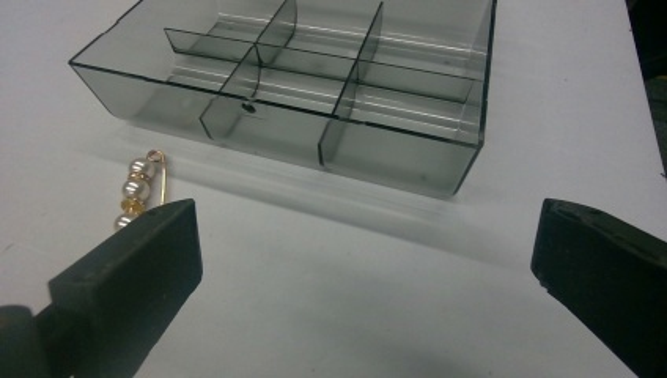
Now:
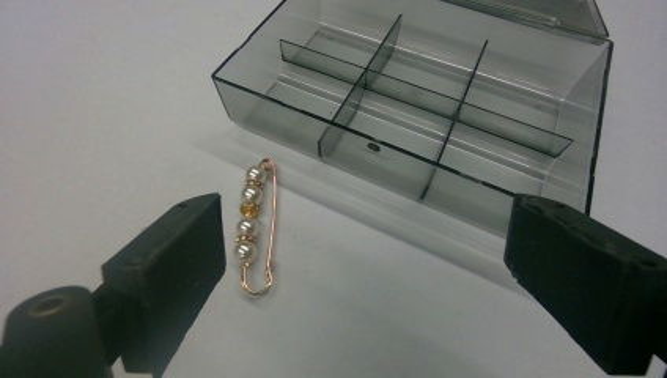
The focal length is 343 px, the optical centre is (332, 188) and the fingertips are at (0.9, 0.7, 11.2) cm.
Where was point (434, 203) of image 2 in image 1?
[339, 167]
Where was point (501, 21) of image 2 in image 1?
out of view
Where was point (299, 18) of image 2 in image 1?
[189, 7]
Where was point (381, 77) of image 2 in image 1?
[276, 51]
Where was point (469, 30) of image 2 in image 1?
[367, 3]
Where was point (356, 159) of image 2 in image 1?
[255, 137]
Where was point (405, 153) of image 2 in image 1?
[292, 109]
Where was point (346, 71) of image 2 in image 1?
[238, 51]
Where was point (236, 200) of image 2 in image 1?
[120, 199]
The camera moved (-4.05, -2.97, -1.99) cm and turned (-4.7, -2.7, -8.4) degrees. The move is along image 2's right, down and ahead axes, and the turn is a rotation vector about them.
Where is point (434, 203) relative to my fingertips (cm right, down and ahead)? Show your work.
In image 1: (339, 167)
Lens distortion: small
Without the rotation = (339, 167) rotated by (4.7, 2.7, 8.4) degrees = (360, 141)
Disparity in x = 360 - 434 = -74 px
Pixels from centre = 360 - 332 = 28 px
Depth = (focal length * move right - pixels from centre * move ahead) / disparity = (343 * (-4.05) - 28 * (-1.99)) / (-74) = (-1389.15 - (-55.72)) / (-74) = -1333.43 / (-74) = 18.0 cm
Right of the camera = (x - centre x) * depth / focal length = (434 - 332) * 18.0 / 343 = 5.4 cm
Down from the camera = (y - centre y) * depth / focal length = (203 - 188) * 18.0 / 343 = 0.8 cm
From the fingertips = (right, down, depth) - fingertips = (5.4, 0.8, 18.0) - (0.9, 0.7, 11.2) = (4.5, 0.1, 6.8) cm
Would the fingertips close on that exact spot? no
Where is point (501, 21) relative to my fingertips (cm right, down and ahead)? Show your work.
In image 1: out of view, so can't triangulate
Depth by eye ≈ 20.4 cm
Right of the camera = (x - centre x) * depth / focal length = (501 - 332) * 20.4 / 343 = 10.1 cm
Down from the camera = (y - centre y) * depth / focal length = (21 - 188) * 20.4 / 343 = -9.9 cm
From the fingertips = (right, down, depth) - fingertips = (10.1, -9.9, 20.4) - (0.9, 0.7, 11.2) = (9.2, -10.6, 9.2) cm
Would the fingertips close on that exact spot? no
